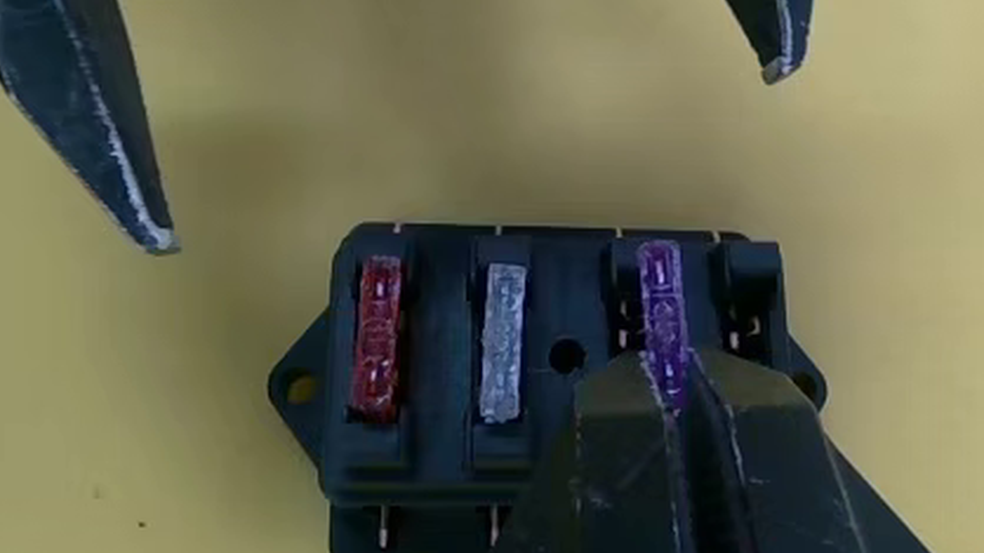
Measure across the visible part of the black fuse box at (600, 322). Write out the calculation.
Physical size: about 7.2 cm
Edges: (300, 441), (777, 253)
Size in pixels = sqrt((777 - 300)^2 + (441 - 253)^2) = 513 px
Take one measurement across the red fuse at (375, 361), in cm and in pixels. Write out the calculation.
Physical size: about 2.2 cm
Edges: (371, 422), (383, 258)
Size in pixels = sqrt((383 - 371)^2 + (422 - 258)^2) = 164 px
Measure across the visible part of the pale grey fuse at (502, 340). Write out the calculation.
Physical size: about 2.1 cm
Edges: (499, 422), (505, 265)
Size in pixels = sqrt((505 - 499)^2 + (422 - 265)^2) = 157 px
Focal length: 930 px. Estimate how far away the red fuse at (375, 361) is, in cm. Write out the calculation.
Distance = focal length * physical size / size in pixels = 930 * 2.2 / 164 = 12.5 cm
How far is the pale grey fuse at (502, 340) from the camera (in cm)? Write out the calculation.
Distance = focal length * physical size / size in pixels = 930 * 2.1 / 157 = 12.4 cm
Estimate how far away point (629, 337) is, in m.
0.12
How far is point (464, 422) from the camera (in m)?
0.12
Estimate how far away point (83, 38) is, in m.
0.09
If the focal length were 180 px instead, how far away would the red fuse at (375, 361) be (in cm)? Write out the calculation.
Distance = focal length * physical size / size in pixels = 180 * 2.2 / 164 = 2.4 cm
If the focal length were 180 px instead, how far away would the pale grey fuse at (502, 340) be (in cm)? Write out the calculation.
Distance = focal length * physical size / size in pixels = 180 * 2.1 / 157 = 2.4 cm
